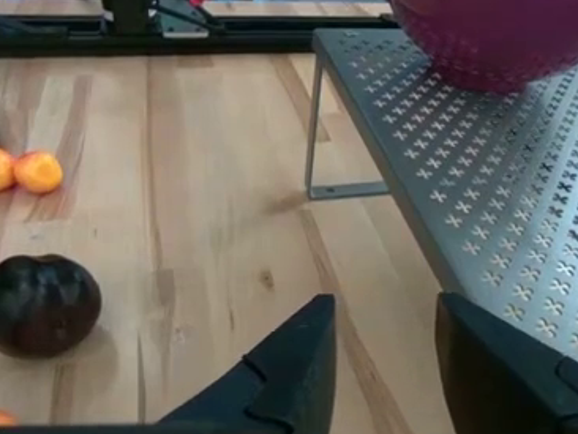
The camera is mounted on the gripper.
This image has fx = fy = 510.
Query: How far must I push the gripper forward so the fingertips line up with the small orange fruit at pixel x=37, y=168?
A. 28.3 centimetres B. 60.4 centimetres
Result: A.
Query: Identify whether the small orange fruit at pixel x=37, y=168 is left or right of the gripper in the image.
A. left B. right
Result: A.
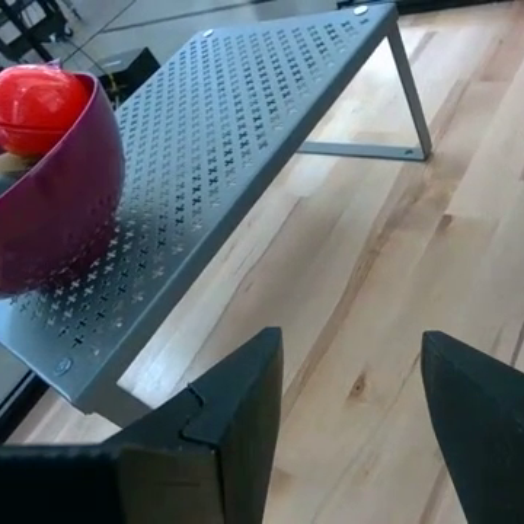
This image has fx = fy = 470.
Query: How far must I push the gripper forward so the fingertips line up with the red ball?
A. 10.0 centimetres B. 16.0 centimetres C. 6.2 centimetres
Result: B.
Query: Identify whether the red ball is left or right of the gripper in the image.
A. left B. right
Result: A.
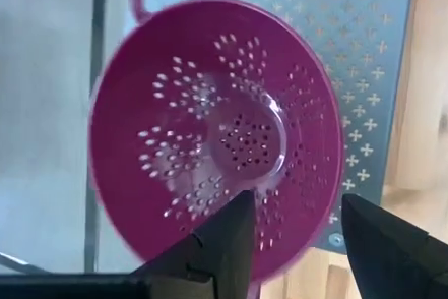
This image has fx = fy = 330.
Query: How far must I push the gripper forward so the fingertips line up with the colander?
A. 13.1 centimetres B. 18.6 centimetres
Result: A.
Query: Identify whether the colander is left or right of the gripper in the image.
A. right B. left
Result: B.
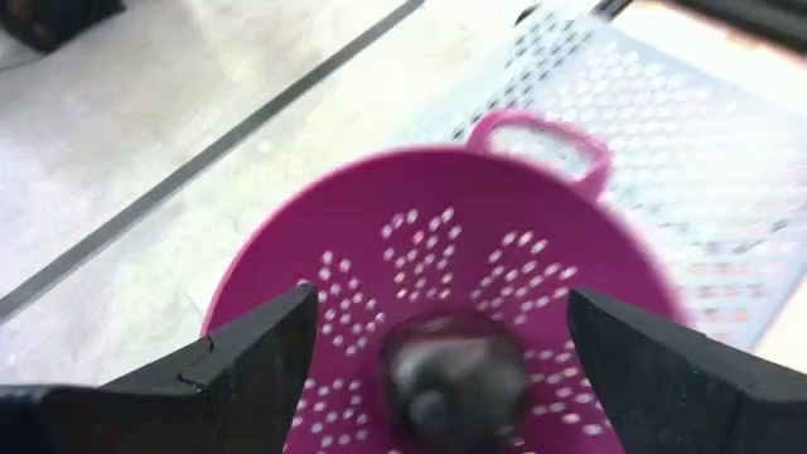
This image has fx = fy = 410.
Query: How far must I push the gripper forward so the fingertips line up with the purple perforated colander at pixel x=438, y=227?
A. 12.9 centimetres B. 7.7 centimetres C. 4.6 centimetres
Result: B.
